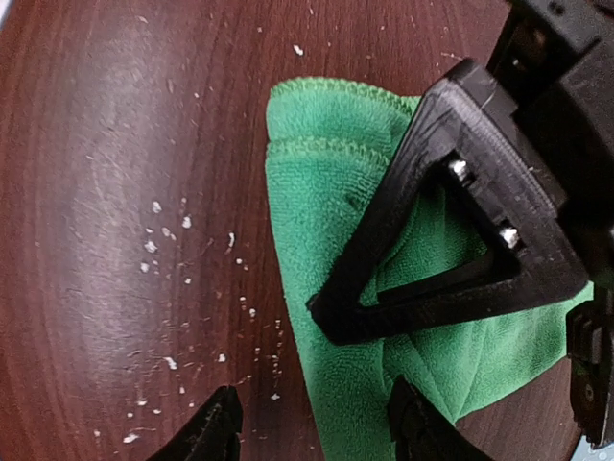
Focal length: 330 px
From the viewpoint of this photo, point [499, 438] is 0.166 meters away.
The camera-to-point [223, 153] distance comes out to 0.120 meters.
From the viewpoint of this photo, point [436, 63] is 0.147 meters away.
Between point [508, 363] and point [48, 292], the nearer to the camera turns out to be point [48, 292].
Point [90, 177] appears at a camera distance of 0.106 meters.
